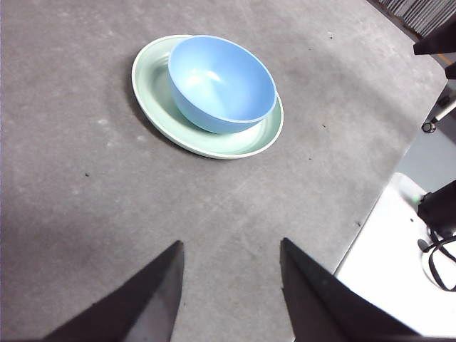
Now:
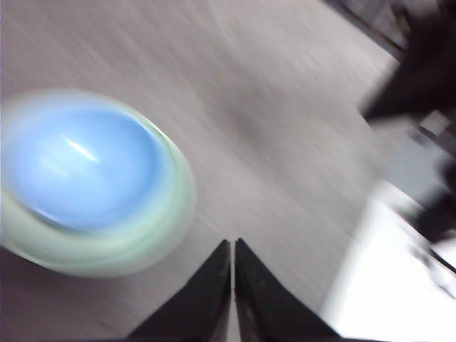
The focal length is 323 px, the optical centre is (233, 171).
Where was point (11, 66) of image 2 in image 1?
[9, 28]
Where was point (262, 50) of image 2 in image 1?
[277, 24]
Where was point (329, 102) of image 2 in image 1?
[344, 85]
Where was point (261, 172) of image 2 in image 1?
[270, 155]
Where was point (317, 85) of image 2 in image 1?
[332, 65]
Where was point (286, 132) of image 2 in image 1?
[298, 114]
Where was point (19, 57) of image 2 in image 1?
[18, 18]
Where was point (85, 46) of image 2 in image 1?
[88, 10]
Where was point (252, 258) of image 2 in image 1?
on the gripper
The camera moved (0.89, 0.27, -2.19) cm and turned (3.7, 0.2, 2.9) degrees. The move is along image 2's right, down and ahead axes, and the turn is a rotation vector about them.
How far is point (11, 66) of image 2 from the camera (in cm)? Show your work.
Match in image 1: (9, 28)
Lens distortion: small
Without the rotation = (9, 28) rotated by (-3.7, -0.2, -2.9) degrees = (7, 63)
Shift in x = 7 - 11 = -4 px, too small to triangulate
Estimated depth ~ 39.9 cm
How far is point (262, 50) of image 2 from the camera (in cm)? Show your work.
Match in image 1: (277, 24)
Lens distortion: small
Without the rotation = (277, 24) rotated by (-3.7, -0.2, -2.9) degrees = (268, 47)
Shift in x = 268 - 262 = 6 px, too small to triangulate
Estimated depth ~ 64.3 cm
